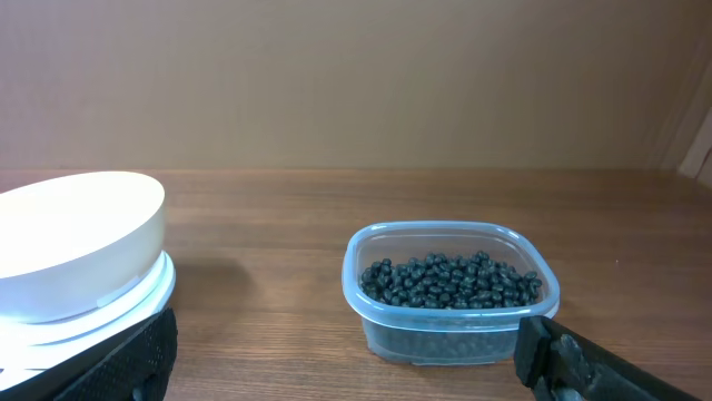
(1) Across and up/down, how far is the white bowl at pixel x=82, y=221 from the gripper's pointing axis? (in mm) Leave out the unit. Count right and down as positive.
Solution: -279, 101
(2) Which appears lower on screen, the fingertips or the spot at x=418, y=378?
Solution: the spot at x=418, y=378
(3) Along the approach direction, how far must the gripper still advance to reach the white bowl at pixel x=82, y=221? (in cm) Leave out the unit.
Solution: 25.2
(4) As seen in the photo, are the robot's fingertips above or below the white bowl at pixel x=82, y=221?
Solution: below
